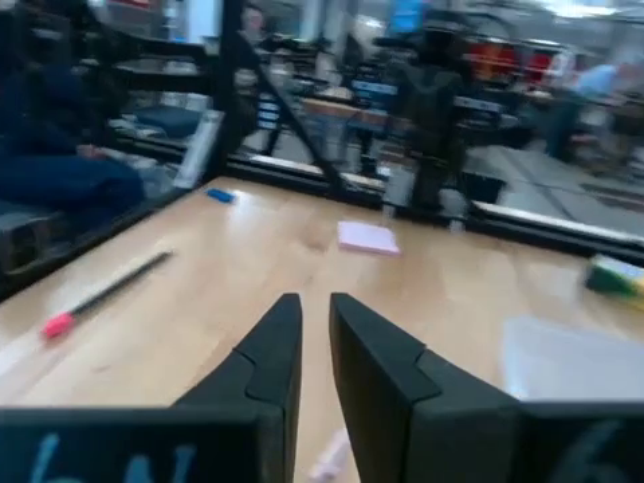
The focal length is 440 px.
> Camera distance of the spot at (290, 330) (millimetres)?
Approximately 82 mm.
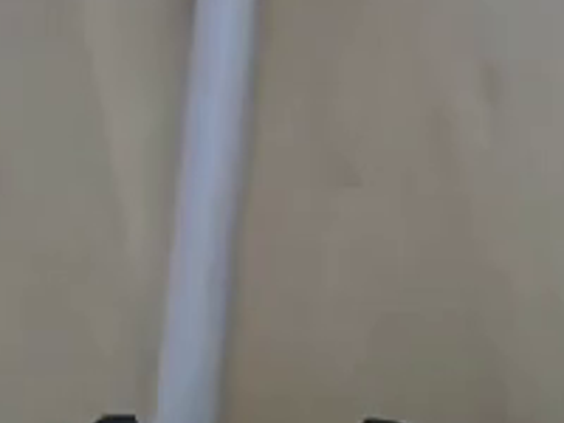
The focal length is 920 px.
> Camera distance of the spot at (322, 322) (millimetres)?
Approximately 133 mm.
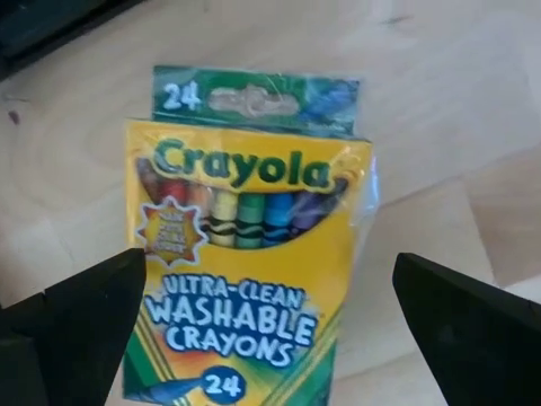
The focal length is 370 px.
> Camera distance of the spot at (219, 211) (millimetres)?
Approximately 107 mm.
